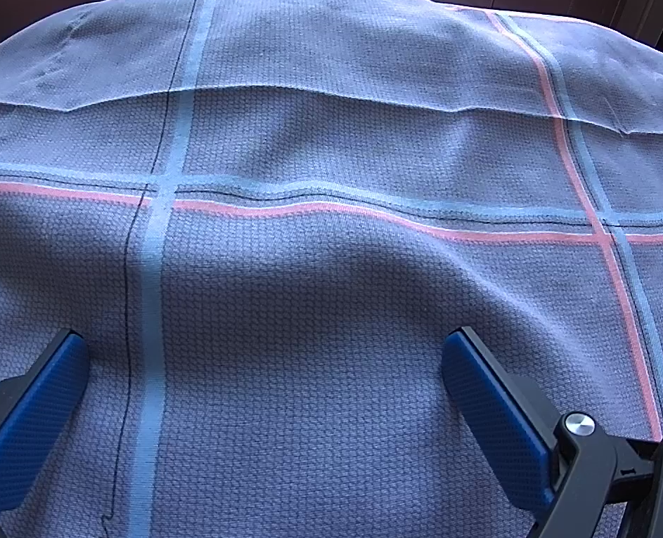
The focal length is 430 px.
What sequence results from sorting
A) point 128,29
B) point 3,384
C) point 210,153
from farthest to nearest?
point 128,29 > point 210,153 > point 3,384

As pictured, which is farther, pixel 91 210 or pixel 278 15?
pixel 278 15

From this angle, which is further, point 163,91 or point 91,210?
point 163,91

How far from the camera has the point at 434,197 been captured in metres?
0.14

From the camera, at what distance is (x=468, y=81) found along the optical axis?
172 millimetres

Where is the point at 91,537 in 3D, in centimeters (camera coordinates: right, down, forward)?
(-5.5, 7.0, 8.0)

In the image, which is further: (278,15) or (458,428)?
(278,15)

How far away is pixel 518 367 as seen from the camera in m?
0.12

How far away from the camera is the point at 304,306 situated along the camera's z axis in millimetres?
115

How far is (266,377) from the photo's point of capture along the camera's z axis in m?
0.11

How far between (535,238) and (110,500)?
15.5cm

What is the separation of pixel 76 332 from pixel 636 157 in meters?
0.25

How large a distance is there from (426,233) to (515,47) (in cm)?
12.8

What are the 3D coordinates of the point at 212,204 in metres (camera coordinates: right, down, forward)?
(-0.035, -0.019, 0.122)

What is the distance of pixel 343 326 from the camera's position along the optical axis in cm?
11.6

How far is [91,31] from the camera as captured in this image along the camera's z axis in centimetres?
16.6

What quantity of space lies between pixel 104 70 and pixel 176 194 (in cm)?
8.3

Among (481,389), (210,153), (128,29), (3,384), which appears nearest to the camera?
(3,384)

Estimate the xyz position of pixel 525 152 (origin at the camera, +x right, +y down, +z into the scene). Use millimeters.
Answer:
(82, -45, 162)

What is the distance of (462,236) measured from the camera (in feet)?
0.46

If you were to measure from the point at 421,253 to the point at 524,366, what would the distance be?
46 millimetres

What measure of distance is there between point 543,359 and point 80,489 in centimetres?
13.2

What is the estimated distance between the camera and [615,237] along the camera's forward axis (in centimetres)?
15.1
